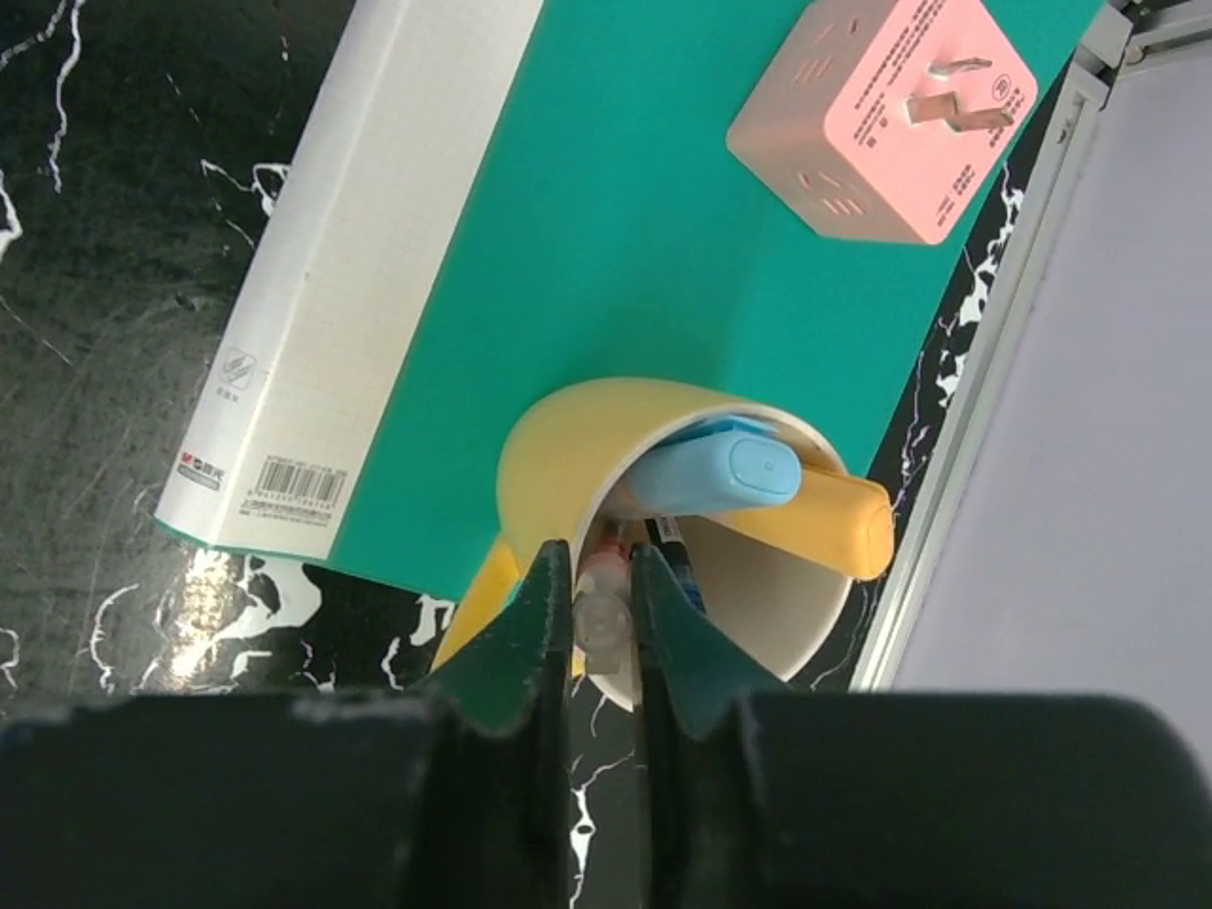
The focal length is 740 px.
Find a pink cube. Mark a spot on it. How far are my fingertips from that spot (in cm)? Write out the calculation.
Where the fingertips would meet: pixel (604, 559), depth ~ 14.9 cm
Pink cube: pixel (885, 108), depth ~ 21.0 cm
Ahead = object depth - fingertip depth = 21.0 - 14.9 = 6.1 cm
Right of the fingertips ~ 8.0 cm
Down from the fingertips ~ -12.1 cm
Distance = sqrt(ahead**2 + right**2 + down**2) = sqrt(6.1**2 + 8.0**2 + (-12.1)**2) = 15.7 cm
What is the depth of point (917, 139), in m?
0.217
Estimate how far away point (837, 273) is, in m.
0.289
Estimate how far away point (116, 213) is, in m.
0.200
